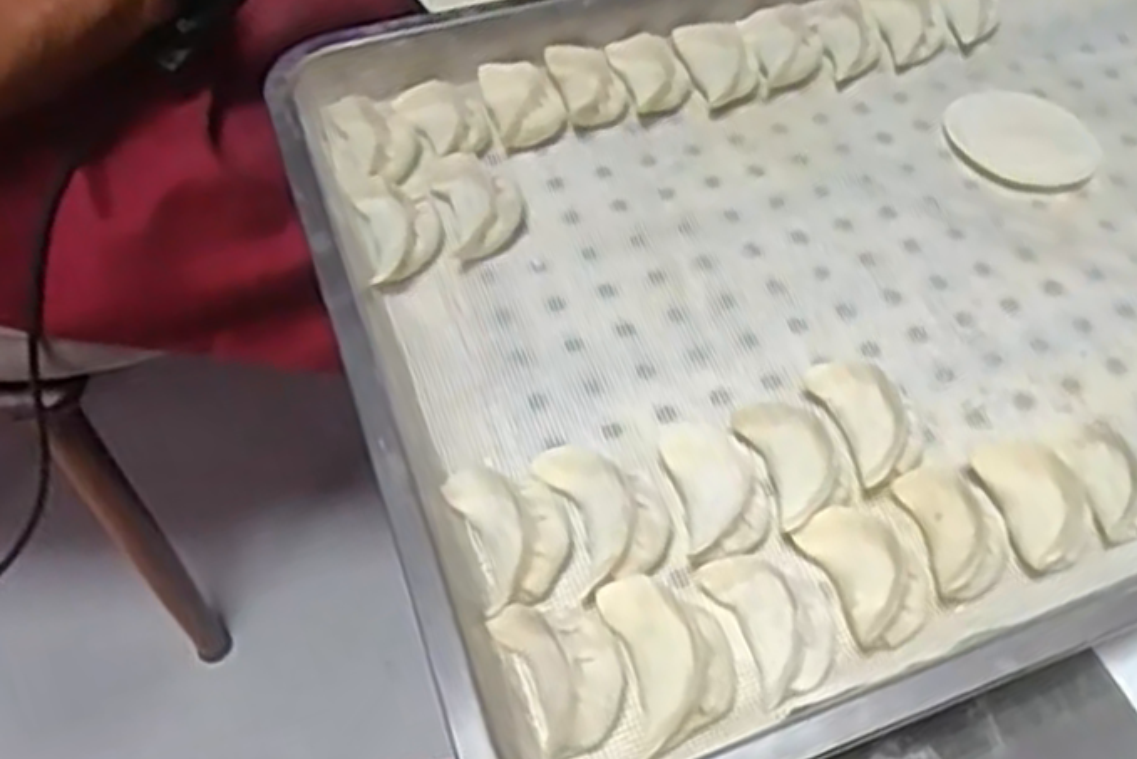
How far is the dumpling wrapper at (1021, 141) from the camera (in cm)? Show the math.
Opposite edges: (942, 128), (1101, 154)
Real size ≈ 8.3 cm
Size in pixels = sqrt((1101 - 942)^2 + (154 - 128)^2) = 161 px
Focal length ≈ 1130 px
Depth = focal length * real size / size in pixels = 1130 * 8.3 / 161 = 58.3 cm
